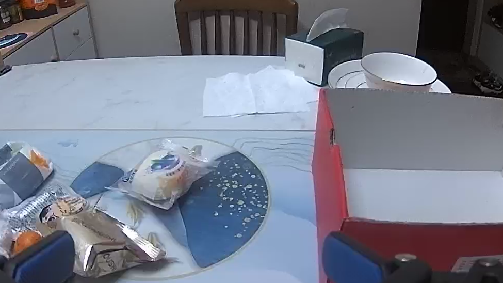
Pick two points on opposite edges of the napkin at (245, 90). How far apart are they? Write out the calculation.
True size ≈ 19.8 cm
Edges: (203, 93), (316, 87)
Size in pixels = √((316 − 203)² + (93 − 87)²) = 113 px
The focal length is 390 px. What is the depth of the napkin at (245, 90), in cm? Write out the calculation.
Depth = focal length × true size ÷ size in pixels = 390 × 19.8 ÷ 113 = 68.3 cm
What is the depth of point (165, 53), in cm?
151.6
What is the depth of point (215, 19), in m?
1.39
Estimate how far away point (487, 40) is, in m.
2.32
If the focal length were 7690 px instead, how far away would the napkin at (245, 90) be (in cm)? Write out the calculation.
Depth = focal length × true size ÷ size in pixels = 7690 × 19.8 ÷ 113 = 1347.5 cm
